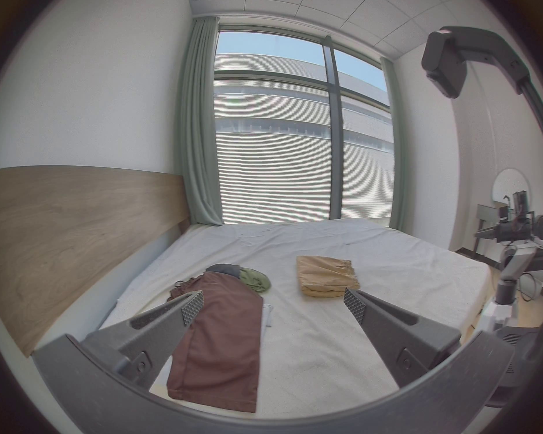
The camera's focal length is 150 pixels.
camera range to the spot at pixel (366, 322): 6.3 cm.
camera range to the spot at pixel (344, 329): 33.9 cm.
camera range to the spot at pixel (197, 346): 25.1 cm.
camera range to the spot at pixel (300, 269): 59.9 cm.
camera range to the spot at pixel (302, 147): 156.0 cm.
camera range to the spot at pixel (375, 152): 163.9 cm.
